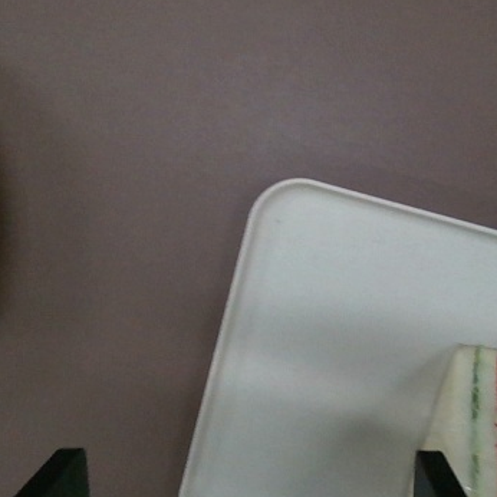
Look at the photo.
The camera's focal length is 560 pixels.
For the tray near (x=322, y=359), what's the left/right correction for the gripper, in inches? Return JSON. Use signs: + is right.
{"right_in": 1.2}

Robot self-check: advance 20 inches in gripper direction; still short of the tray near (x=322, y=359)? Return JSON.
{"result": false}

